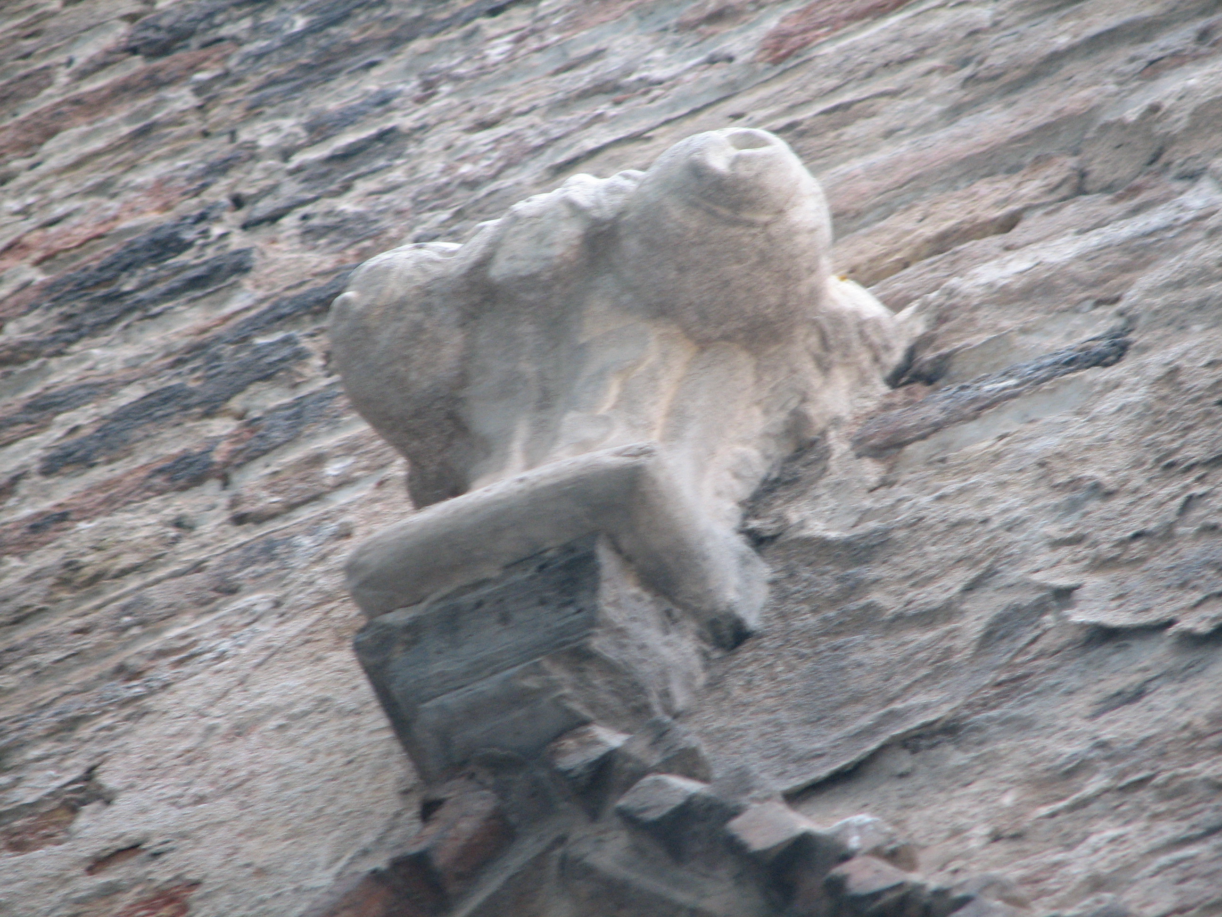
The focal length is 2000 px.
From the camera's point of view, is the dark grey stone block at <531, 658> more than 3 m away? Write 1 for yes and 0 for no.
0
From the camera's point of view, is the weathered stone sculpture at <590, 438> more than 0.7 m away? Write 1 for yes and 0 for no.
1
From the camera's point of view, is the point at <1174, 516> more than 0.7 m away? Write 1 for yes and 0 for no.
1
